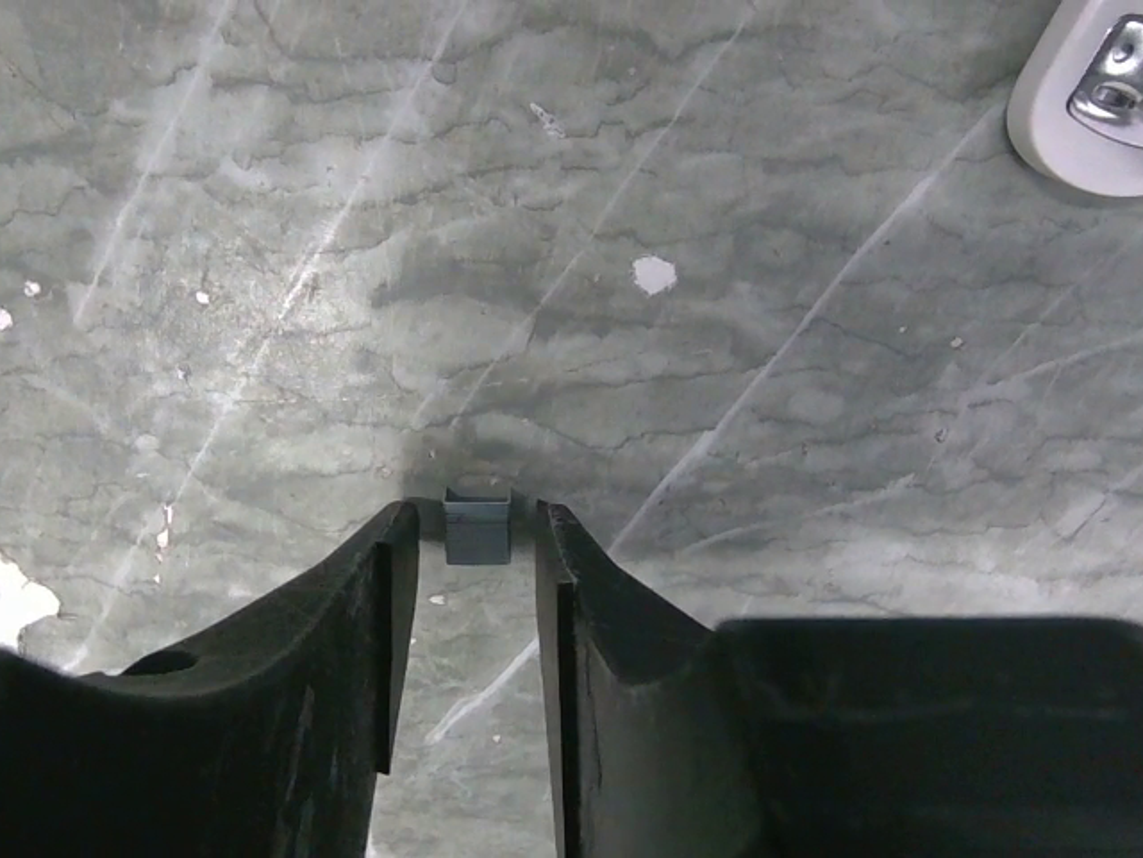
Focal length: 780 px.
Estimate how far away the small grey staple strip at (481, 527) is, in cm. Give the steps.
Physical span ≈ 1.3 cm
Endpoints: (443, 527), (511, 527)
Span in the image = 511 - 443 = 68 px
Depth = focal length × physical span / span in the image = 780 × 1.3 / 68 = 14.9 cm
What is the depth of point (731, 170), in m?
0.121
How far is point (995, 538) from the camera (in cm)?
15.5
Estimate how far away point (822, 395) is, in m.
0.140
